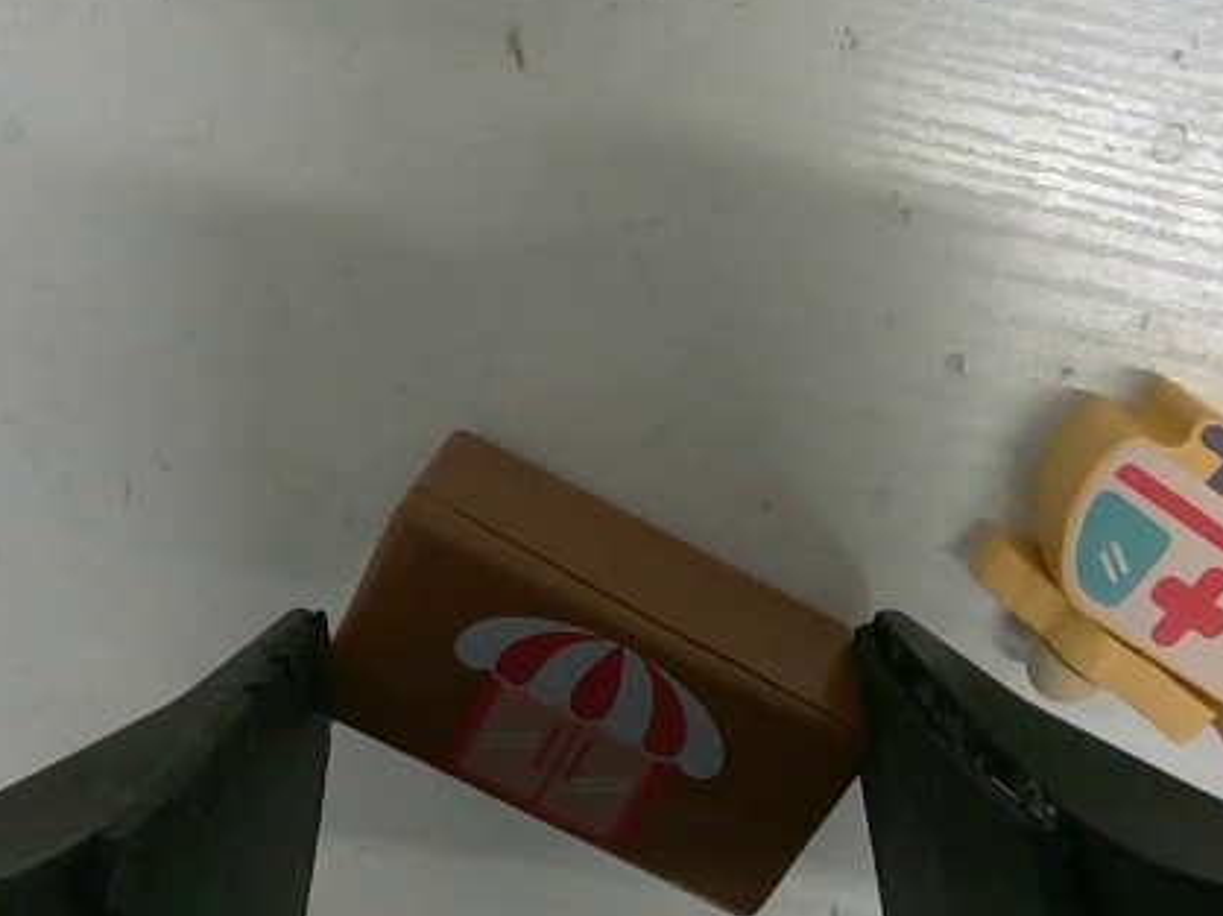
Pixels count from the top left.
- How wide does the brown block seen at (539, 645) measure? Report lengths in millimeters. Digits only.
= 37
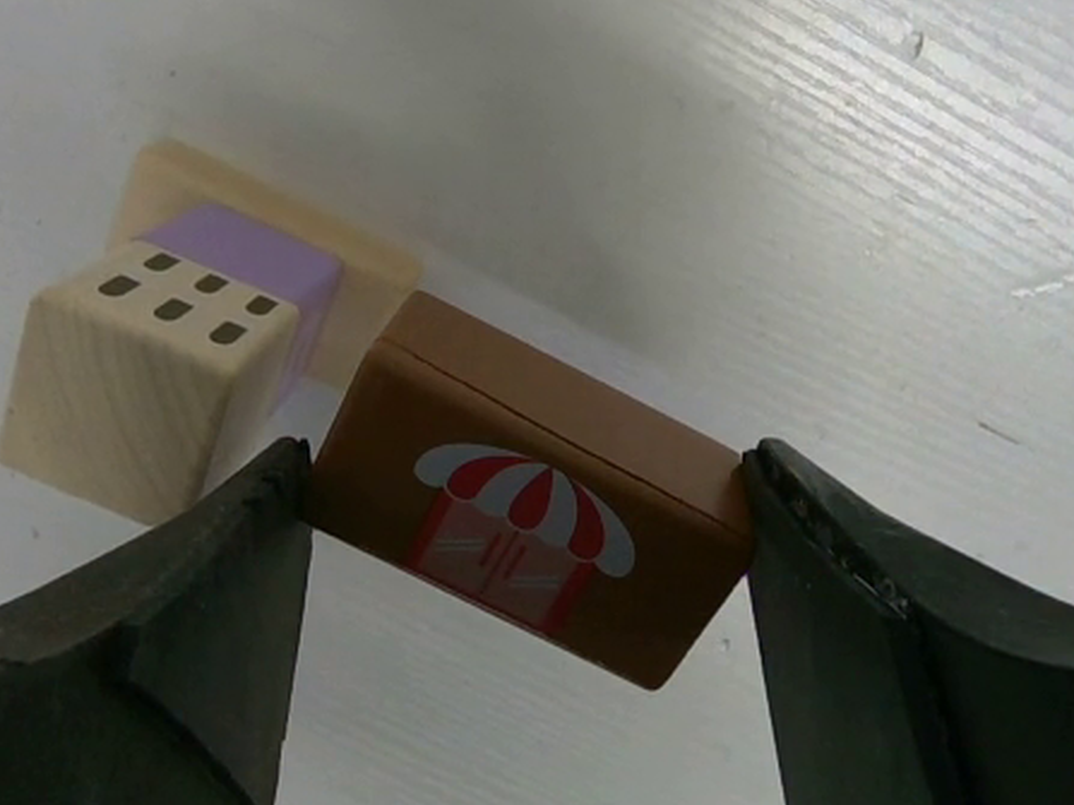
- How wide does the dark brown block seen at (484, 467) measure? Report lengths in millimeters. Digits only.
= 37
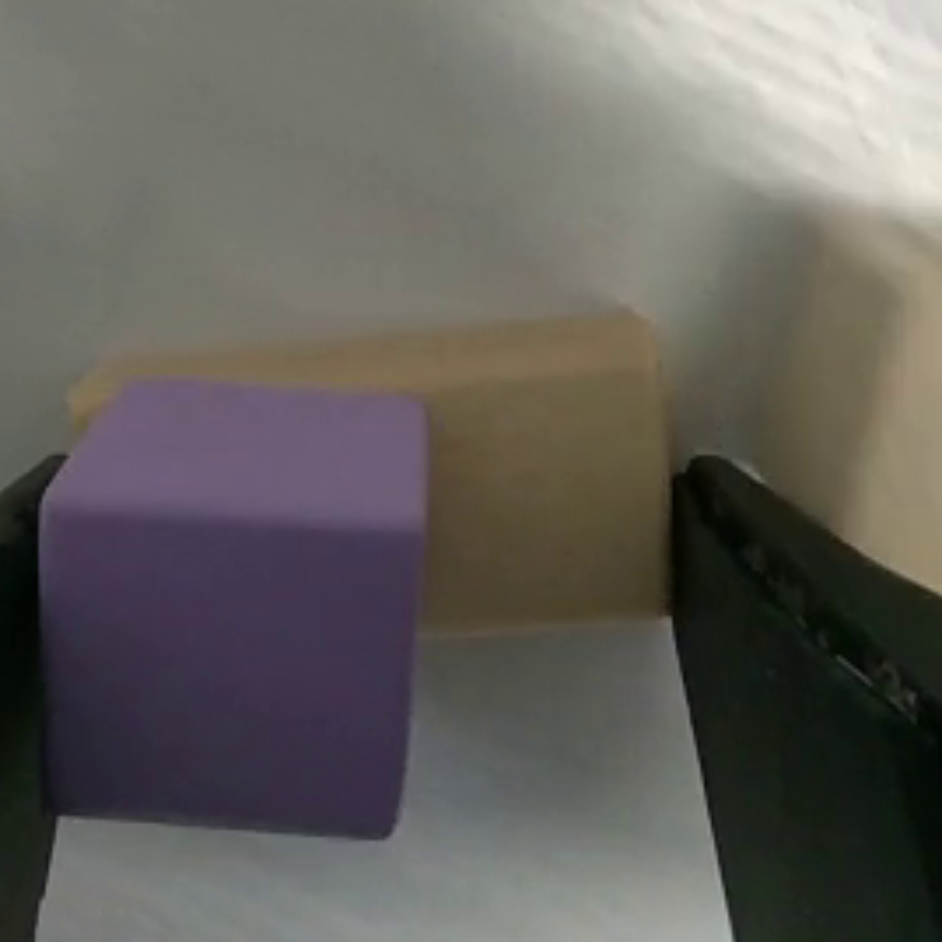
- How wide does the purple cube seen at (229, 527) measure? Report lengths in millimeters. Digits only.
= 31
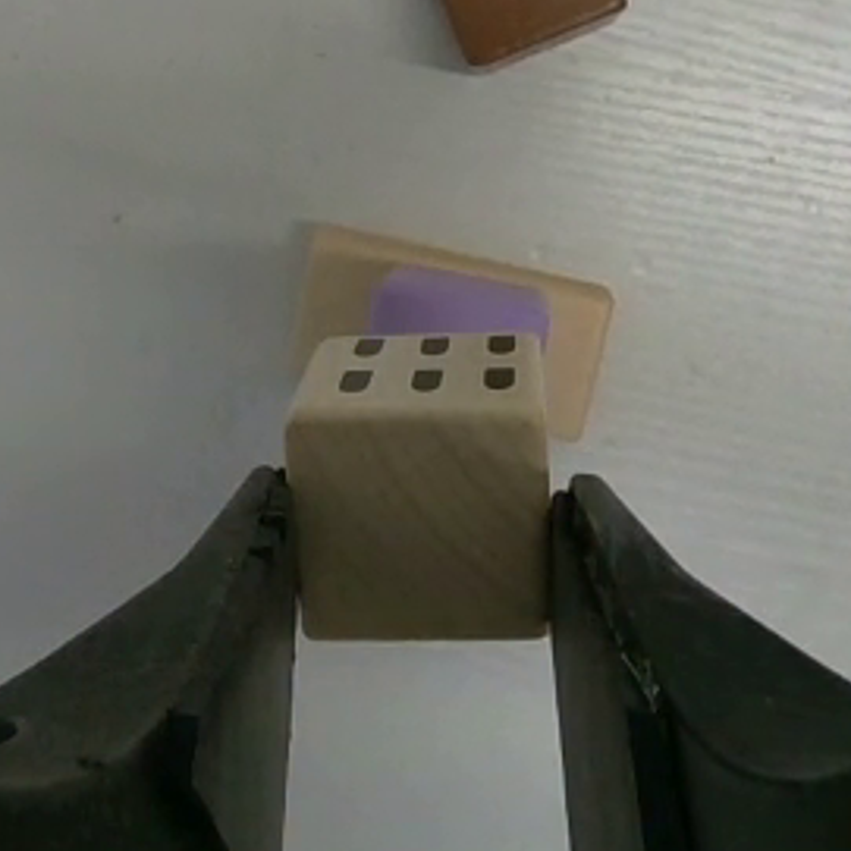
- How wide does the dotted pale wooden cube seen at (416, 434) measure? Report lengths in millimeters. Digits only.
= 29
